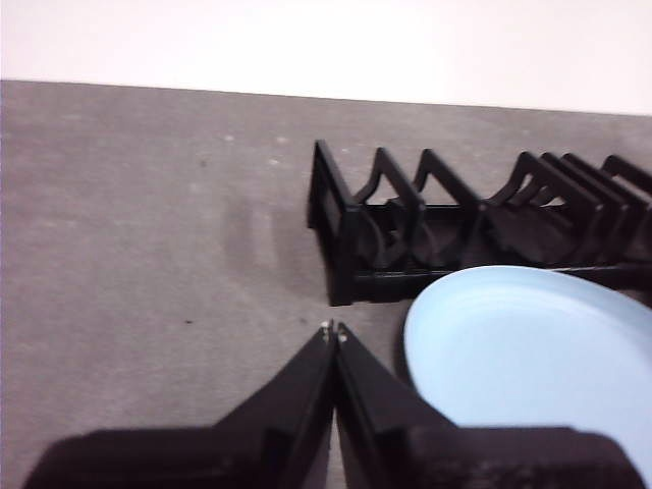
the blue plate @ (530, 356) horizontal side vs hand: right
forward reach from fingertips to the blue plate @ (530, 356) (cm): 14.7
